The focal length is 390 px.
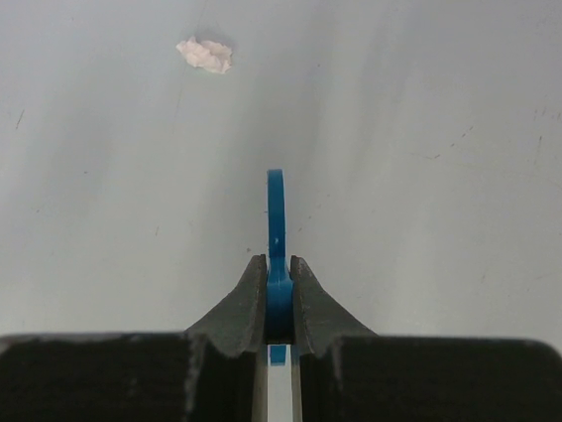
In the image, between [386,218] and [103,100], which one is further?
[103,100]

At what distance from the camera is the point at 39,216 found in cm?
44.6

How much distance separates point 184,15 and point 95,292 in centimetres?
34.2

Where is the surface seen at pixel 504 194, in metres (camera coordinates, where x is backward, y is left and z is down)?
(-0.374, -0.218, -0.017)

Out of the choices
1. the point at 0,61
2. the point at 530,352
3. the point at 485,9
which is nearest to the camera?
the point at 530,352

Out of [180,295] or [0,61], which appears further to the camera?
[0,61]

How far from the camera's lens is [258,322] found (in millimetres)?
87

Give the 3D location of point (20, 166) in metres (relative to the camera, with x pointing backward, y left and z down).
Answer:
(-0.465, 0.316, -0.054)

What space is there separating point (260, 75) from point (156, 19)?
6.29 inches

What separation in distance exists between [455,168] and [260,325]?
0.356 m

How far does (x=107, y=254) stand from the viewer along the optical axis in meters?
0.422

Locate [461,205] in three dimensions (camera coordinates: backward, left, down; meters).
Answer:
(-0.378, -0.177, -0.006)

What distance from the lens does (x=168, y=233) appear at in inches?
16.41

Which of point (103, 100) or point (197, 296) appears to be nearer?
point (197, 296)

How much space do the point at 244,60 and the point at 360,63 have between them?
0.433 ft

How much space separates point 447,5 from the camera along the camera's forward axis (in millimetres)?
425

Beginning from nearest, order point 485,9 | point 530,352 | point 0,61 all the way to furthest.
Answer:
point 530,352, point 485,9, point 0,61

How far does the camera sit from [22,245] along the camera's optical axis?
441 millimetres

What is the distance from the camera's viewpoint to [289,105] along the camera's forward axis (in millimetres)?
428

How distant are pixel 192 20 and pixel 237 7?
0.186 ft

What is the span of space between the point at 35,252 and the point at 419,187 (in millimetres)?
429

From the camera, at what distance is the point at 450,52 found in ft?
1.354

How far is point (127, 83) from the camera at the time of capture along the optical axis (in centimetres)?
46.5
